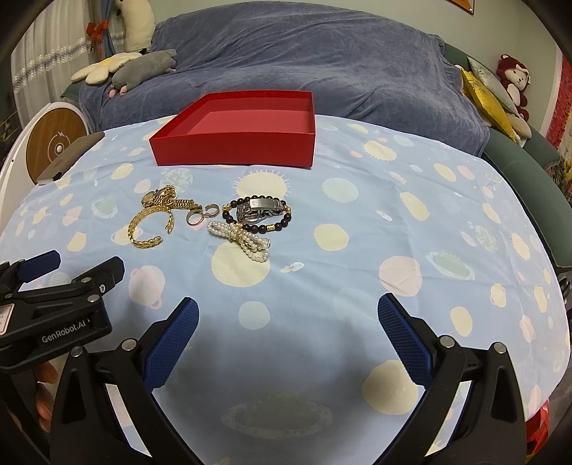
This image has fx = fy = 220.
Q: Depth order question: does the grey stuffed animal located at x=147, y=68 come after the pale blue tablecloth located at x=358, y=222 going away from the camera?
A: Yep
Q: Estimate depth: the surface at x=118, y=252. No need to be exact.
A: 19 centimetres
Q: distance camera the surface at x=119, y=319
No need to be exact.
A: 14 centimetres
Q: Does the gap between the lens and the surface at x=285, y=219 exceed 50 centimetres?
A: Nope
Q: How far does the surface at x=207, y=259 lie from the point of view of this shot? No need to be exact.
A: 19 centimetres
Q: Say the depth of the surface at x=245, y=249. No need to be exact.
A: 20 centimetres
